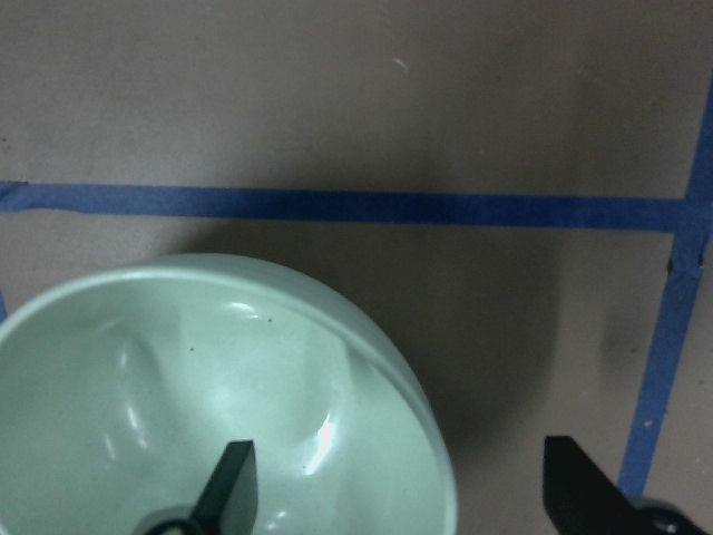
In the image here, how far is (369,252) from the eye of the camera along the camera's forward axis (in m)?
0.166

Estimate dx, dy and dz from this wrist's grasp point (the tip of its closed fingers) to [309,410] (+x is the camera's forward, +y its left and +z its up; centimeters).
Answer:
(2.6, 3.0, 0.6)

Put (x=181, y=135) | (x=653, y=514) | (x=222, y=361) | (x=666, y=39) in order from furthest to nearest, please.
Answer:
(x=222, y=361)
(x=181, y=135)
(x=666, y=39)
(x=653, y=514)

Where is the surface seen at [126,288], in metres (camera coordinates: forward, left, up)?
(0.161, 0.072, -0.006)

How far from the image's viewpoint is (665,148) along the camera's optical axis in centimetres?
14.6

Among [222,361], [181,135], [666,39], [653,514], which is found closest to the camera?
[653,514]

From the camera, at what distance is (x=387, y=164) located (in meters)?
0.156

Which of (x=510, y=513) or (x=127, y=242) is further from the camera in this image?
(x=510, y=513)

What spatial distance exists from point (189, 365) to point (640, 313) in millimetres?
153

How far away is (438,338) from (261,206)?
73 mm

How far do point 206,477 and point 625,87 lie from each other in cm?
19.3

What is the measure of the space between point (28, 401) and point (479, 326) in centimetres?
14.0

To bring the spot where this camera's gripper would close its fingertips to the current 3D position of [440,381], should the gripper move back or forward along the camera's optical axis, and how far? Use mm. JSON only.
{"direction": "forward", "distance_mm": 20}

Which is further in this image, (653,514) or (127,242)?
(127,242)

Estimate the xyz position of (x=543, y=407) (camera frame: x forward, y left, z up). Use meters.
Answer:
(0.180, -0.064, -0.048)

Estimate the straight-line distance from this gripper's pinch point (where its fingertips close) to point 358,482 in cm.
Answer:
2.8

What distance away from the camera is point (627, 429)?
179 mm

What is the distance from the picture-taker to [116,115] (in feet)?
0.524

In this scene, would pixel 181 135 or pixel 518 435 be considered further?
pixel 518 435

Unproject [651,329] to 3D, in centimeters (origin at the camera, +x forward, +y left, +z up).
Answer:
(16.5, -9.4, -2.0)

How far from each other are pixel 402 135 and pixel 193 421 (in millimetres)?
130

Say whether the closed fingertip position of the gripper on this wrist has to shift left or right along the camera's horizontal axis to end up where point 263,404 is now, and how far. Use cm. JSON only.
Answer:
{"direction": "left", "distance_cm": 4.6}

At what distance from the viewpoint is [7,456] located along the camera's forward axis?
152 millimetres

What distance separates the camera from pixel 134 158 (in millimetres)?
164

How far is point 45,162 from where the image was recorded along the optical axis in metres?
0.168

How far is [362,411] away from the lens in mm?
175

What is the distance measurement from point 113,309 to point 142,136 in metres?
0.055
